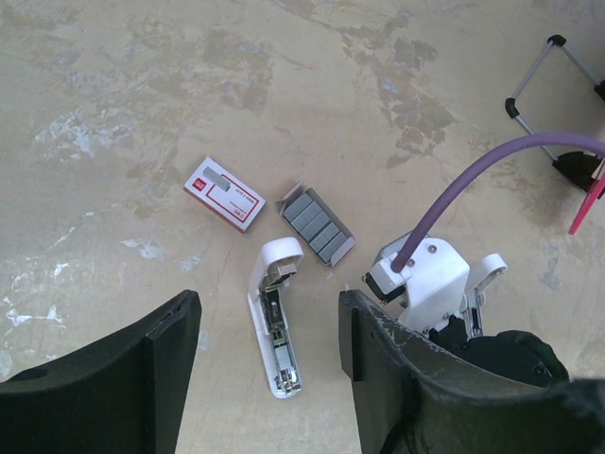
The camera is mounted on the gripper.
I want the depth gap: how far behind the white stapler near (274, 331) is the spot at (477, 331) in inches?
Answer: 3.2
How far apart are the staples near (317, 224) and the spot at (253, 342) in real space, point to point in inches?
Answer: 5.1
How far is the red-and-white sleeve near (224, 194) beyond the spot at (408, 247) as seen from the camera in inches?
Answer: 4.9
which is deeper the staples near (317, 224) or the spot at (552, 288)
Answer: spot at (552, 288)
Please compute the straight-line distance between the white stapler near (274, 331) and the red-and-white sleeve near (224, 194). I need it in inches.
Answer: 5.2
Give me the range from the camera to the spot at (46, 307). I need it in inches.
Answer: 12.9
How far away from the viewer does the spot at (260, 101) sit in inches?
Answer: 16.4
